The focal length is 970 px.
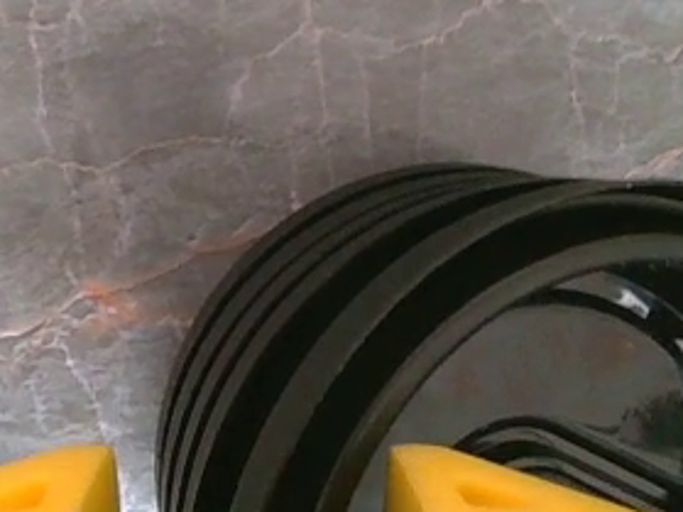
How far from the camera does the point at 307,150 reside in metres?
0.16

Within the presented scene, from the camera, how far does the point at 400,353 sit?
0.09 m

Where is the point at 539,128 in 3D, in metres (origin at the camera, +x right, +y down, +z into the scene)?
(0.034, -0.022, 0.170)

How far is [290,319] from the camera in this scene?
106 millimetres

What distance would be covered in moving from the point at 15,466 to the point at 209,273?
3.14 inches

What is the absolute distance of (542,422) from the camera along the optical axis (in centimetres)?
13.1

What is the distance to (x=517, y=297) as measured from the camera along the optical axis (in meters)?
0.10

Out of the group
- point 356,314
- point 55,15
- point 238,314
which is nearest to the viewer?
point 356,314

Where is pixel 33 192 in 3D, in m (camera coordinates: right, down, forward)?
(-0.051, -0.010, 0.154)

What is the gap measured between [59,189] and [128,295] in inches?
0.82

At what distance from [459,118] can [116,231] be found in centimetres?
6.1

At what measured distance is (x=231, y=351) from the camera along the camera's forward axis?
0.384 feet

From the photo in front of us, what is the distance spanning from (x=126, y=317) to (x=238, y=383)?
0.198ft

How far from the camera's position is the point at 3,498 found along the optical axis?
7.9 cm

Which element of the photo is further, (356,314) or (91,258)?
(91,258)

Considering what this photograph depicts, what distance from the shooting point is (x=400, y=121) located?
0.539 feet

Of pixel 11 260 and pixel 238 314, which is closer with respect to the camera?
pixel 238 314

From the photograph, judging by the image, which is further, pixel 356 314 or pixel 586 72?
pixel 586 72

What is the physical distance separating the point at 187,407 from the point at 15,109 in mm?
60

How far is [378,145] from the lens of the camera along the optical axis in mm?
164

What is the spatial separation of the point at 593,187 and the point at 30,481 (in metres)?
0.06

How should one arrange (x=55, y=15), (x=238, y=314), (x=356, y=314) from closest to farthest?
(x=356, y=314) < (x=238, y=314) < (x=55, y=15)

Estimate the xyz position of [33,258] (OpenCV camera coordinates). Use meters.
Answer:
(-0.051, 0.000, 0.156)
